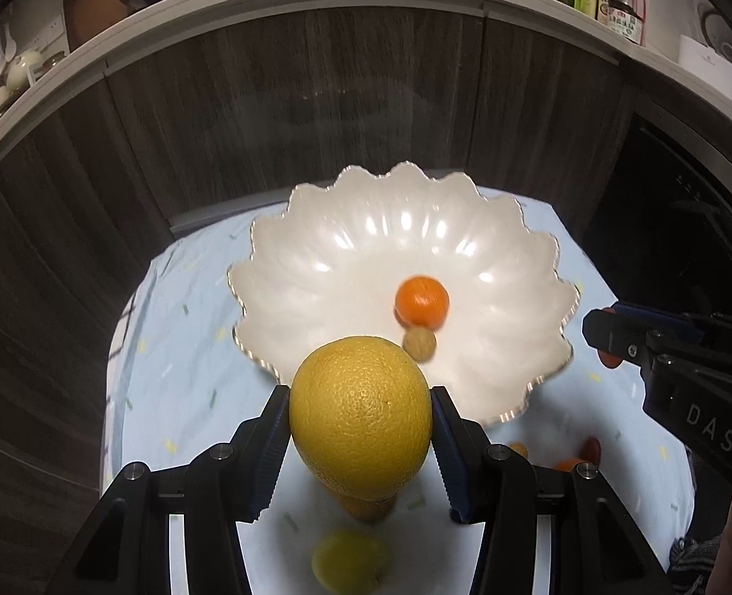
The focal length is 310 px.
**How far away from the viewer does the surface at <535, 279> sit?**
Depth: 10.0 in.

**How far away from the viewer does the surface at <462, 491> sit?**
Depth: 2.7 in.

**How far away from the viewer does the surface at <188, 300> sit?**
Depth: 11.5 in.

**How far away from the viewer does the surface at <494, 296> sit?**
Depth: 11.0 in.

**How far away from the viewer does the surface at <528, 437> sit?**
Depth: 7.9 in.

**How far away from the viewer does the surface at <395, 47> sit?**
Depth: 13.8 in.

